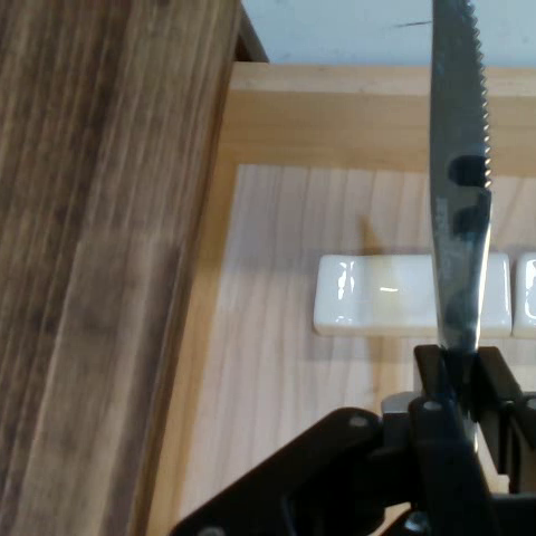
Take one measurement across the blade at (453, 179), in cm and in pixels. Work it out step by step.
Physical size ≈ 1.3 cm
Edge pixels: (430, 179), (489, 179)
Size in the image = 489 - 430 = 59 px
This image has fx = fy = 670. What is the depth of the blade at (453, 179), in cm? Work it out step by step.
Depth = focal length · physical size / size in the image = 670 · 1.3 / 59 = 14.8 cm
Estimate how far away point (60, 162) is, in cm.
31.5
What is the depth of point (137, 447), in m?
0.271
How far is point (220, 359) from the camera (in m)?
0.389
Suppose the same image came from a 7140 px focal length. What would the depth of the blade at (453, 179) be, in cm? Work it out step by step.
Depth = focal length · physical size / size in the image = 7140 · 1.3 / 59 = 157.3 cm
